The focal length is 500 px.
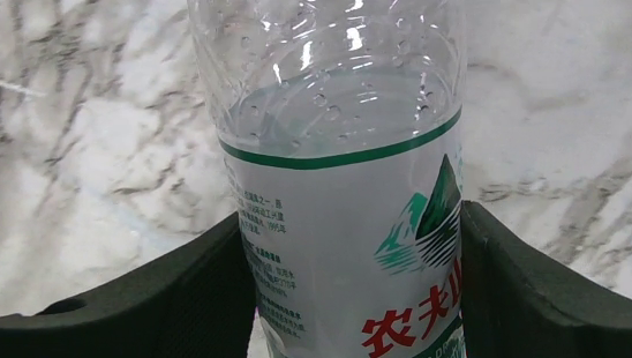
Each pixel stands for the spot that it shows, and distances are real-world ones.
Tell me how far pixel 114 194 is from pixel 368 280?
14.4 centimetres

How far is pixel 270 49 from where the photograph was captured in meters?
0.157

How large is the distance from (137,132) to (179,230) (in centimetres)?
4.5

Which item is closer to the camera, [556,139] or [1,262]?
[556,139]

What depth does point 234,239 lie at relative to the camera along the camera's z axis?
118 millimetres

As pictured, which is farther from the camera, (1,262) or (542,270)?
(1,262)

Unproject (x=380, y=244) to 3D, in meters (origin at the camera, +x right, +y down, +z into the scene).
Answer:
(0.014, 0.014, 0.110)

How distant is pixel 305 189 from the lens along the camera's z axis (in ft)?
0.356

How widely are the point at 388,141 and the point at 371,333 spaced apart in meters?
0.045

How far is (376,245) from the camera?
0.362 feet

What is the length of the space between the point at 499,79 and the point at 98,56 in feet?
0.508

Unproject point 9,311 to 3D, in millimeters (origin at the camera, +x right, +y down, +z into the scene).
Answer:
(-134, 58, 245)

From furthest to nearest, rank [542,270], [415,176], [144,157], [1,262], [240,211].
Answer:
[1,262]
[144,157]
[240,211]
[415,176]
[542,270]

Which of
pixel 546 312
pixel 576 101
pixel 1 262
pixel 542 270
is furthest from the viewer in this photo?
pixel 1 262

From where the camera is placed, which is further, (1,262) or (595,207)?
(1,262)

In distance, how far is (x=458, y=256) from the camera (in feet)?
0.408

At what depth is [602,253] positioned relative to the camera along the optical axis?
0.700 ft

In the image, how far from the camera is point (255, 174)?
11.4 cm

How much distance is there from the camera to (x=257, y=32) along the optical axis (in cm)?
15.8

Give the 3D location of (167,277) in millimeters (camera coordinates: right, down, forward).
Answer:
(-25, 17, 93)

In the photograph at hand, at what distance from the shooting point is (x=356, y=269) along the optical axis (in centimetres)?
11.2

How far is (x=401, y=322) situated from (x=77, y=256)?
0.548 feet
